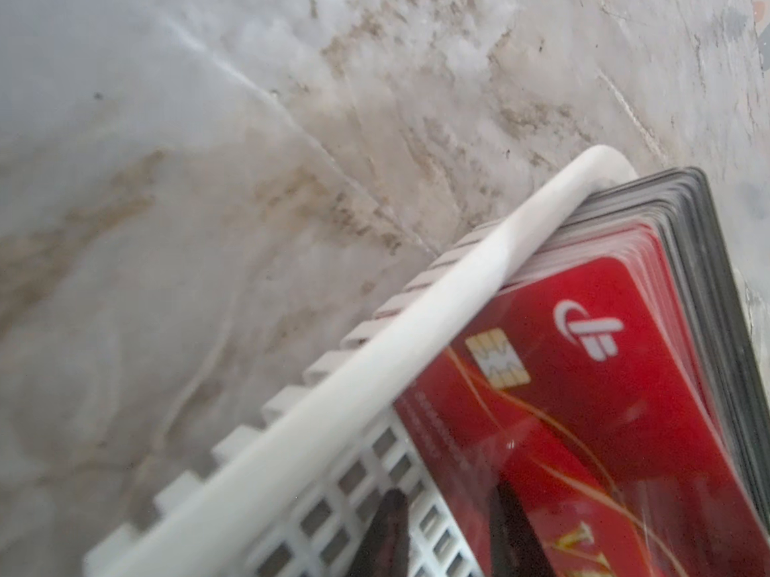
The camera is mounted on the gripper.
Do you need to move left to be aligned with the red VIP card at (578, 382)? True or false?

False

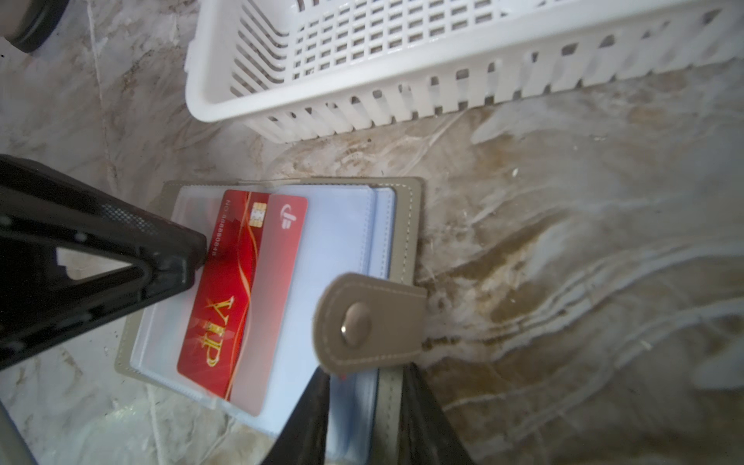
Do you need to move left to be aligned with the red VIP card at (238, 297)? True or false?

True

